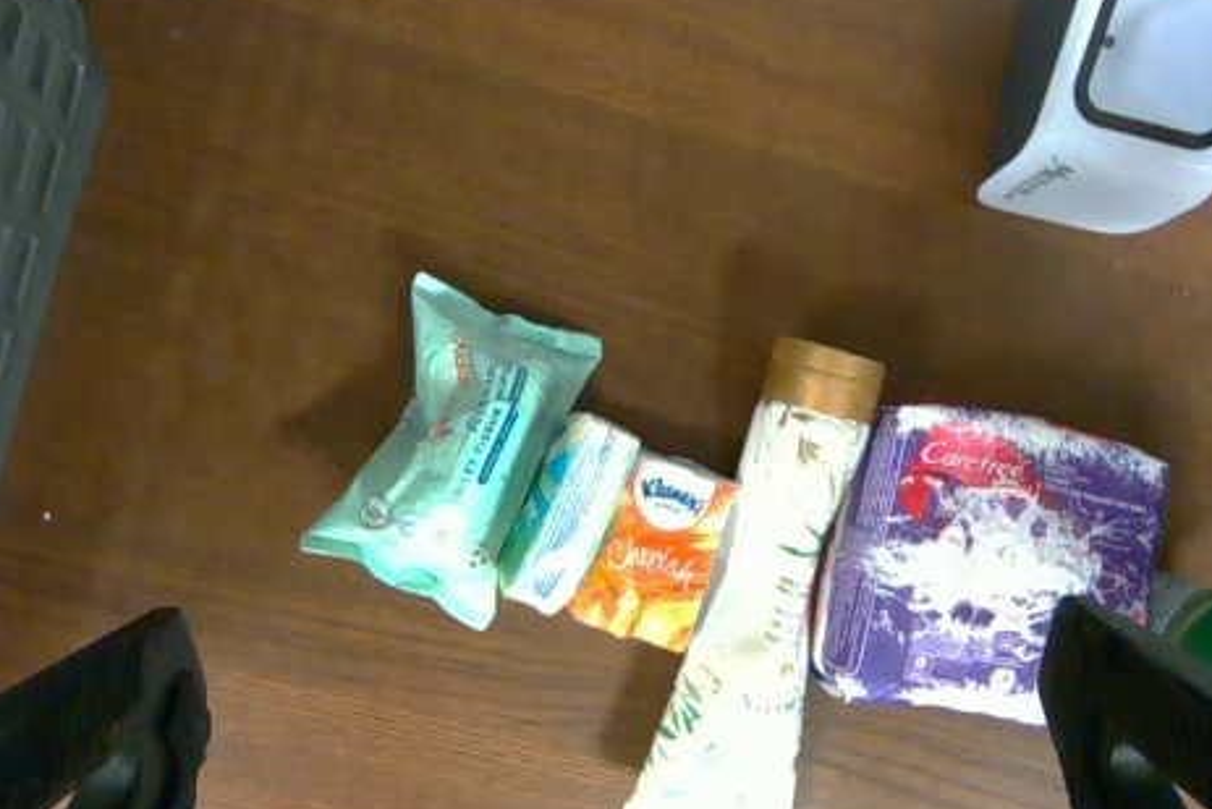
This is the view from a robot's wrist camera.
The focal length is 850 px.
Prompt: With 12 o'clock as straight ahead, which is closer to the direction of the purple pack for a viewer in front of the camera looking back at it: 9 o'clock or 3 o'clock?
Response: 9 o'clock

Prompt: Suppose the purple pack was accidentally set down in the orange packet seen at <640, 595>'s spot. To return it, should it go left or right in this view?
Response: right

